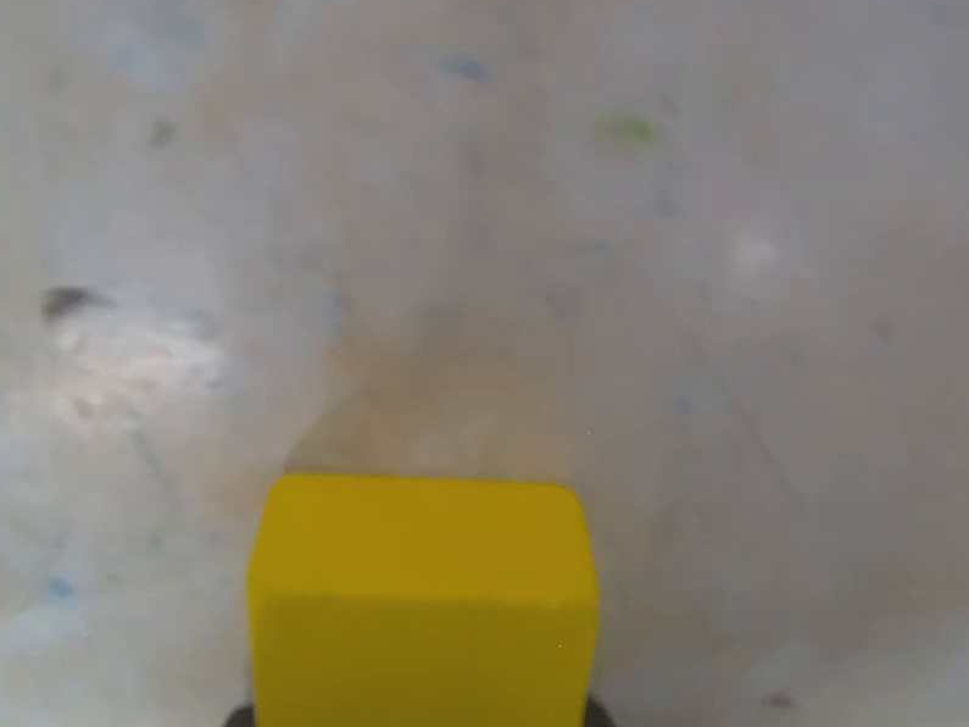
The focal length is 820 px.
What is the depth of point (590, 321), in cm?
6.9
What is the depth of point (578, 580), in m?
0.07
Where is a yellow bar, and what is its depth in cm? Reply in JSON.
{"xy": [427, 593], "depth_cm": 6.9}
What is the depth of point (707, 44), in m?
0.06
